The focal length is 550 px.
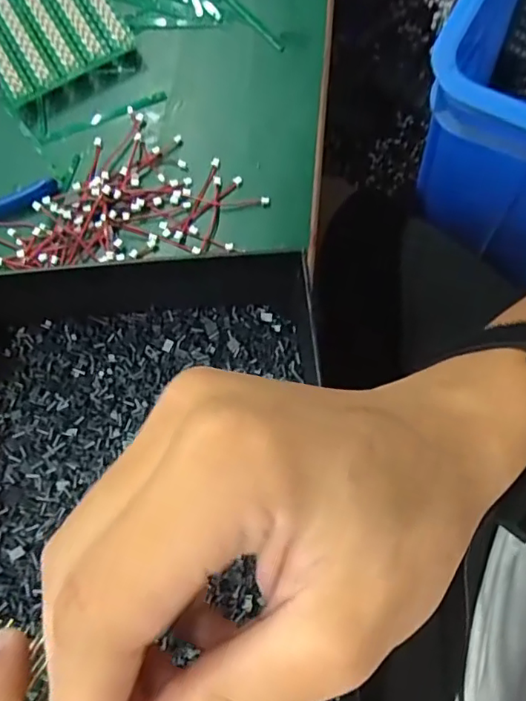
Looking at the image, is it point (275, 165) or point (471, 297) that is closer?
point (275, 165)

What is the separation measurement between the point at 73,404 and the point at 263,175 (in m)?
0.181

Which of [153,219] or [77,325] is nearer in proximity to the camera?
[77,325]

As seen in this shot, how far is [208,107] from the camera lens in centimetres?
36.3

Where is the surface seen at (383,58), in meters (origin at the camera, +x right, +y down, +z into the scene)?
(0.141, -0.337, 0.649)

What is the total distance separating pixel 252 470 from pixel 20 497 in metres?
0.199

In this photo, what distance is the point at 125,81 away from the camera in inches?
14.90

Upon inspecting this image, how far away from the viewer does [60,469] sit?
263mm

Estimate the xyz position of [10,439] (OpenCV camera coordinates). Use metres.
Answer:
(-0.120, 0.043, 0.270)

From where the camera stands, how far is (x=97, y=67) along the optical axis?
14.62 inches

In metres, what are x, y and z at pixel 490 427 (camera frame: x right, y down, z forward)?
(0.061, 0.021, 0.143)

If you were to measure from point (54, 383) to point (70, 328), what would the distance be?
29mm

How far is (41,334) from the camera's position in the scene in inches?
11.17

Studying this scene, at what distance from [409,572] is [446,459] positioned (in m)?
0.030

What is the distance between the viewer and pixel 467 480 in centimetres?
13.4

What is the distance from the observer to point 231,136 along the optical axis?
0.354 metres

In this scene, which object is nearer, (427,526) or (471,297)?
(427,526)

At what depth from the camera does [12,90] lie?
1.193 ft

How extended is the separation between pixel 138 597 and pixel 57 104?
36.4 centimetres

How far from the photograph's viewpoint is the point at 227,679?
11.1 centimetres

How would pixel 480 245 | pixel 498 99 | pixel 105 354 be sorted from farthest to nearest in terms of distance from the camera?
1. pixel 480 245
2. pixel 498 99
3. pixel 105 354

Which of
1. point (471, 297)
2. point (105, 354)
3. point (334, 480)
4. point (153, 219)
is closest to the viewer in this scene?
point (334, 480)
